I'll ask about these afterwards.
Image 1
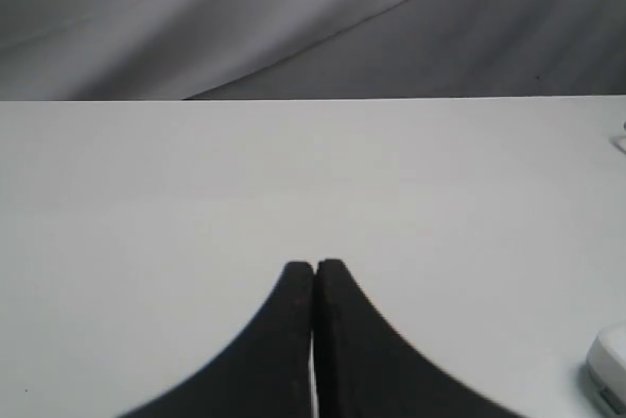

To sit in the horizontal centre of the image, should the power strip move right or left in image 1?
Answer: Left.
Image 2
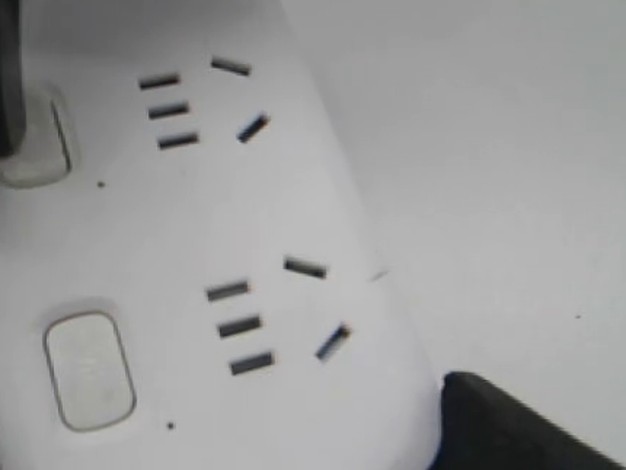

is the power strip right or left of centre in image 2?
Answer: Left.
